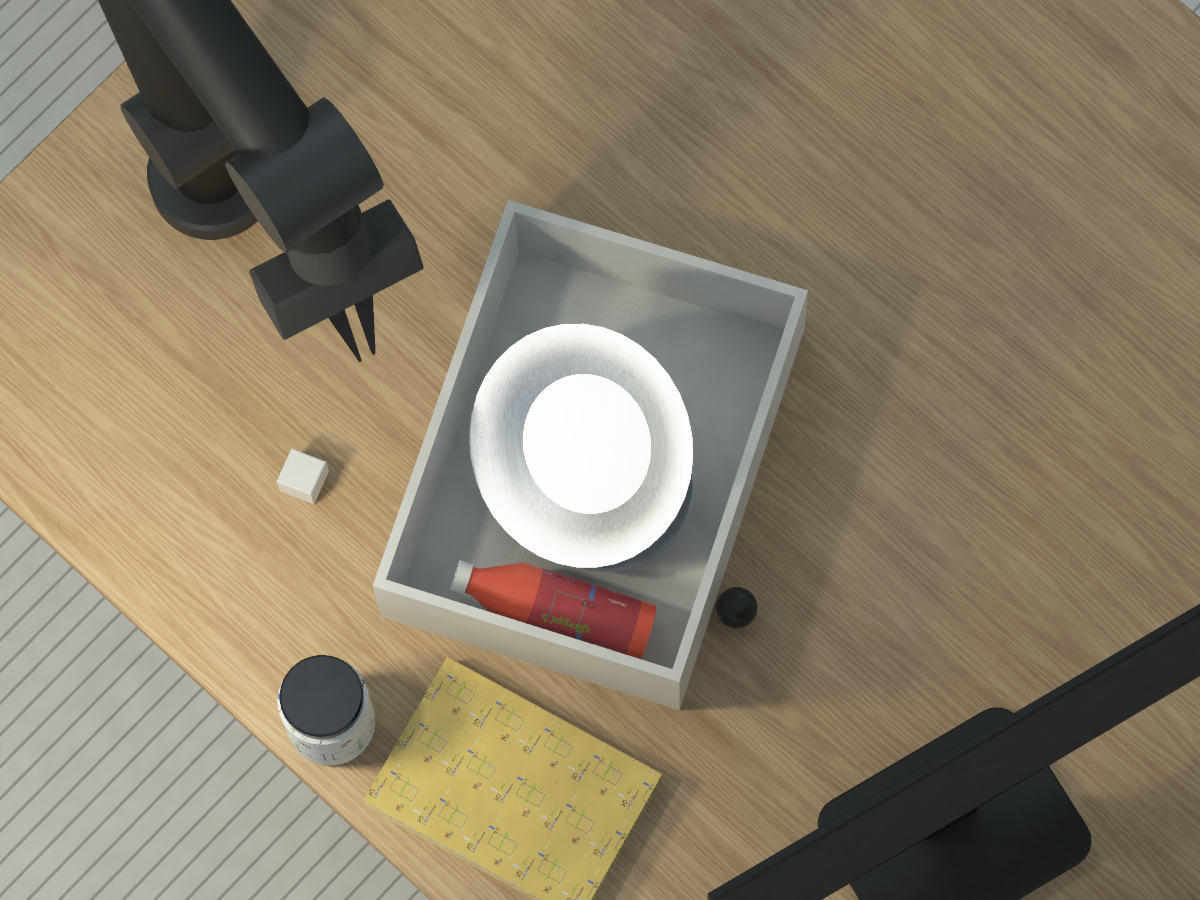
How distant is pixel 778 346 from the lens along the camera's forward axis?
4.12 meters

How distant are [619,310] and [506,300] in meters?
0.11

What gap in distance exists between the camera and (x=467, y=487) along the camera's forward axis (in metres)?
4.09

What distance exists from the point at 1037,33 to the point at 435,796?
3.196 feet

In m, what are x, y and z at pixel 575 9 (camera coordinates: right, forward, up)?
(-0.024, 4.231, 0.440)

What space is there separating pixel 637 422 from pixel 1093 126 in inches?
22.89

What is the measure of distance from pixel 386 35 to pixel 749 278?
0.48m

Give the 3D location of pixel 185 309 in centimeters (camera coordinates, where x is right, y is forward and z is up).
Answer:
(-40.6, 415.1, 13.8)

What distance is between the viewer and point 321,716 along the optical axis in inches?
154.02

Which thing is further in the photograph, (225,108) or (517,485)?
(517,485)

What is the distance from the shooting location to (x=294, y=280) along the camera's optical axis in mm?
3794

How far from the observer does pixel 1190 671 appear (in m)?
3.86

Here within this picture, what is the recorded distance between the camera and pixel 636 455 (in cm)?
397.4

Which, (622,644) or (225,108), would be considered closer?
(225,108)

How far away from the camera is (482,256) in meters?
4.16

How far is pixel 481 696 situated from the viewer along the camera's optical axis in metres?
4.01
